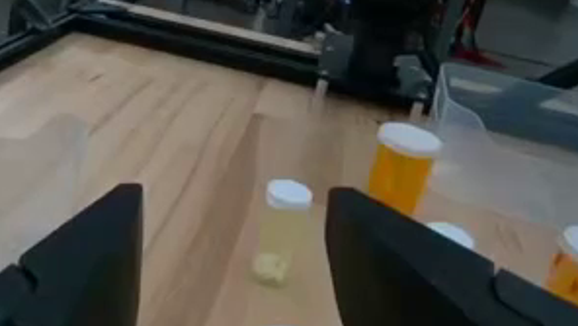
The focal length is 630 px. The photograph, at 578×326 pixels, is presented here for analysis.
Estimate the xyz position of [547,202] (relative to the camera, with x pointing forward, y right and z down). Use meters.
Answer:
(0.557, 0.207, 0.030)

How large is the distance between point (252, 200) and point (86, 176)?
12.5cm

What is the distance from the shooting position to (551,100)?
0.696m

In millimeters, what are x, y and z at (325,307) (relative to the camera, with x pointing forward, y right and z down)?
(393, 19, 85)

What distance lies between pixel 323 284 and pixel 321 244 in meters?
0.043

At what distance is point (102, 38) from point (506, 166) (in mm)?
473

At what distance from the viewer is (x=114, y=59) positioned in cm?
68.3

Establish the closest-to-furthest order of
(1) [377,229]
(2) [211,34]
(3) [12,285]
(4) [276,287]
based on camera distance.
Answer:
(3) [12,285] < (1) [377,229] < (4) [276,287] < (2) [211,34]

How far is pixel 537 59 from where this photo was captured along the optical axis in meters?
3.813

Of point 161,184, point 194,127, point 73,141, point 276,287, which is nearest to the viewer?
point 73,141

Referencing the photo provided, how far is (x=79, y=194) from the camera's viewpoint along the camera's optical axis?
43.0 cm

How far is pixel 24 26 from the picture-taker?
2.247 feet

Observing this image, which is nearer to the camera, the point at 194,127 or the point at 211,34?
the point at 194,127

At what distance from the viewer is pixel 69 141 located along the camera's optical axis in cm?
34.4

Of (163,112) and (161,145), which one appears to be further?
(163,112)

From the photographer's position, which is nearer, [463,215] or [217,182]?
[217,182]

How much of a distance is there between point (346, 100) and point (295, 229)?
0.364m

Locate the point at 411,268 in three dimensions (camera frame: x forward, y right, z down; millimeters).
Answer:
(80, 14, 12)

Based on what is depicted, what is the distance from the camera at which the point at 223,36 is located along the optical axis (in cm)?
78.2

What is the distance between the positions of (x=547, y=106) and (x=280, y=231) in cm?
42.5

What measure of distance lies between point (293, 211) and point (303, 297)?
58mm

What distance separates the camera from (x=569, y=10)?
5232 mm

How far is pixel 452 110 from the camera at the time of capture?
1.775 feet
